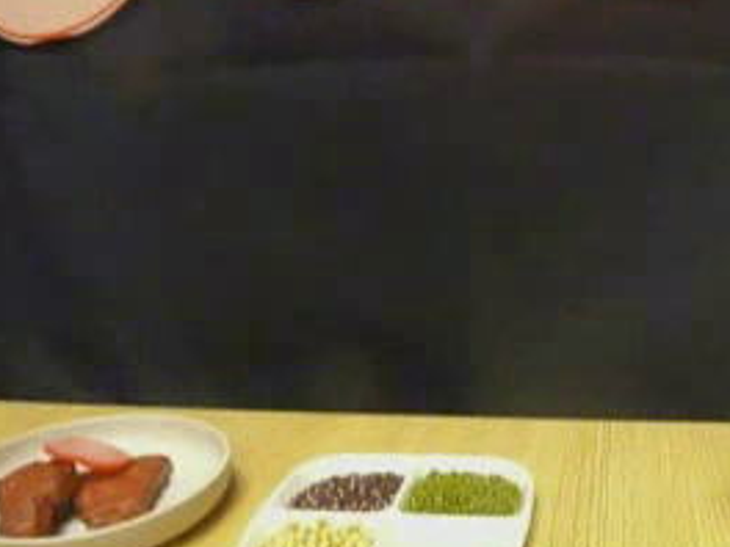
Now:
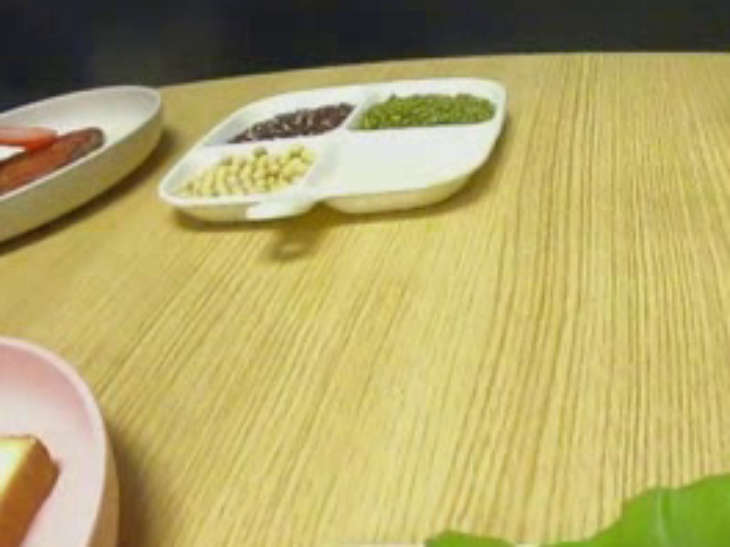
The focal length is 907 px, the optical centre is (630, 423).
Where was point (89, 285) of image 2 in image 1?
out of view
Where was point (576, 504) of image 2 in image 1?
out of view
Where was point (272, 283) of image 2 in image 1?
out of view
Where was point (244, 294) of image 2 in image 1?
out of view
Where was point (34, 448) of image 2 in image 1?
out of view
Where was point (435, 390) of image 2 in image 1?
out of view
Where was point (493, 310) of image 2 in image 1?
out of view
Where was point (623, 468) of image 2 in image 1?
out of view
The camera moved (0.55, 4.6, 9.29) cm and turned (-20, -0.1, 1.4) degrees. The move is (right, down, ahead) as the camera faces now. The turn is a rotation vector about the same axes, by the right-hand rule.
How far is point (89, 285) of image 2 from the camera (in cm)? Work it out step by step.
In image 1: out of view, so can't triangulate
Estimated depth ≈ 35.5 cm
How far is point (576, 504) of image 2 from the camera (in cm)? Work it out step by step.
In image 1: out of view, so can't triangulate
Estimated depth ≈ 23.6 cm
